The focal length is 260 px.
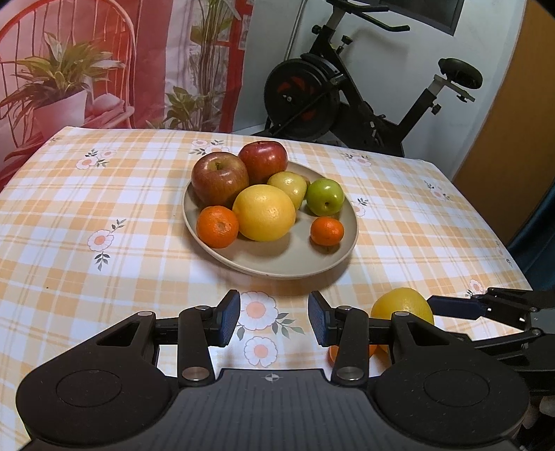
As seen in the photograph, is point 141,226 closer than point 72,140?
Yes

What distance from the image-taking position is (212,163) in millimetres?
263

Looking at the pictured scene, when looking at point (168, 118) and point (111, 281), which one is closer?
point (111, 281)

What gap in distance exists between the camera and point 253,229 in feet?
0.788

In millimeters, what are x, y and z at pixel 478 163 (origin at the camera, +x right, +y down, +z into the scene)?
(662, -210, 658)

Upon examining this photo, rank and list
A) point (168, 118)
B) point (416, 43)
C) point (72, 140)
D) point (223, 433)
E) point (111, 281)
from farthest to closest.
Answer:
1. point (416, 43)
2. point (168, 118)
3. point (72, 140)
4. point (111, 281)
5. point (223, 433)

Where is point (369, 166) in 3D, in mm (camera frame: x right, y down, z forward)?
(175, -114, 470)

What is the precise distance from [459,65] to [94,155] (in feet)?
3.770

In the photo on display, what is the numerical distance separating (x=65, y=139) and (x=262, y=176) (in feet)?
1.357

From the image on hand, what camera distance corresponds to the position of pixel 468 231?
1.277 feet

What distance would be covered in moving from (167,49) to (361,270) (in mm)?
736

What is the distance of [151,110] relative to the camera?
65.6cm

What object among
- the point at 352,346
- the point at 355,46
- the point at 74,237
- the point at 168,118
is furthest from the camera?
the point at 355,46

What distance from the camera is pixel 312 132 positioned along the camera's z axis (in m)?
1.363

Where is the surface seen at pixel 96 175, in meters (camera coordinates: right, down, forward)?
(-0.256, -0.074, 0.303)

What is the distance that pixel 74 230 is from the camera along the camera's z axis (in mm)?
230

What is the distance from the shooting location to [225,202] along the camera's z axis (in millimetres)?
261

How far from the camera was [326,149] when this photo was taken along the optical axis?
0.482 m

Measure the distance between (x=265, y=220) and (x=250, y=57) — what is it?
1379 millimetres

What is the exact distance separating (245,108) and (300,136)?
387 millimetres

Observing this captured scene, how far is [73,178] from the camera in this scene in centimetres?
28.9

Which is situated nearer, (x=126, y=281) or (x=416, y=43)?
(x=126, y=281)

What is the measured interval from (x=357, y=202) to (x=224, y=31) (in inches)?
30.32
